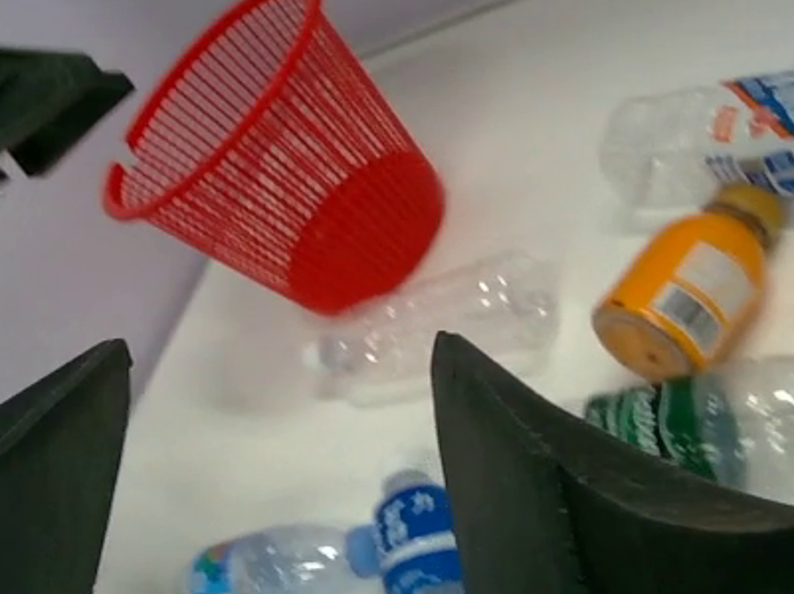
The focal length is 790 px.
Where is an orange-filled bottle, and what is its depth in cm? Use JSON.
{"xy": [684, 301], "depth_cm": 39.4}
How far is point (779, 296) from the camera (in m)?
0.427
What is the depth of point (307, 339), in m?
0.723
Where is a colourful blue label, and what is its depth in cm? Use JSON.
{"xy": [208, 579], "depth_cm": 52.1}
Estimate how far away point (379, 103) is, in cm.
62.1
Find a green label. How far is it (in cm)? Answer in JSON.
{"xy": [656, 418], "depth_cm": 36.8}
